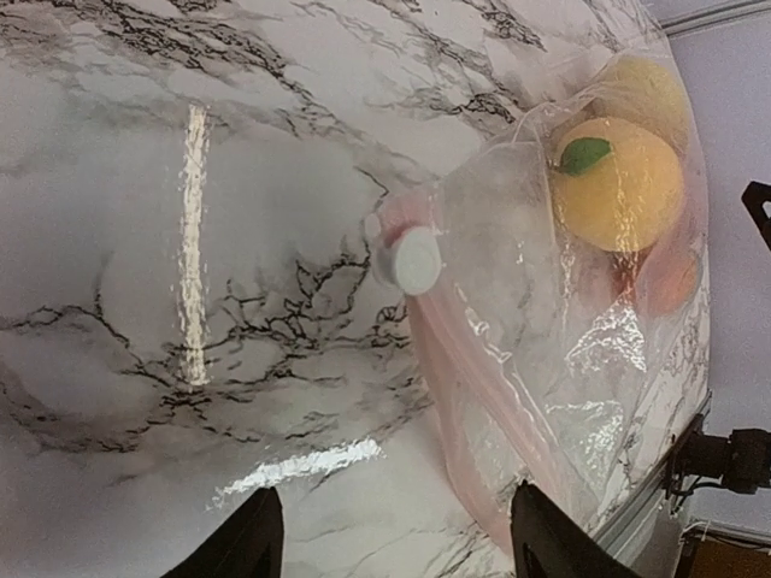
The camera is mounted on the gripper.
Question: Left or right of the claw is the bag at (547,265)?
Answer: Right

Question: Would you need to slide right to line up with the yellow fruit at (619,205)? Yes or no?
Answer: Yes

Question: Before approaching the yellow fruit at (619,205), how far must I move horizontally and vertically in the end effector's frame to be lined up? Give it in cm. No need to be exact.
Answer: Right by 11 cm, then up by 6 cm

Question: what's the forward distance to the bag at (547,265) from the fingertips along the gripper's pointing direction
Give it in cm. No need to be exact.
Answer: 15 cm

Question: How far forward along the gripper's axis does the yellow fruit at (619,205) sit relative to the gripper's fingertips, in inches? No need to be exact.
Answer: 5 in

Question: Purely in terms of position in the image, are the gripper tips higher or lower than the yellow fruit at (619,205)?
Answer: Lower

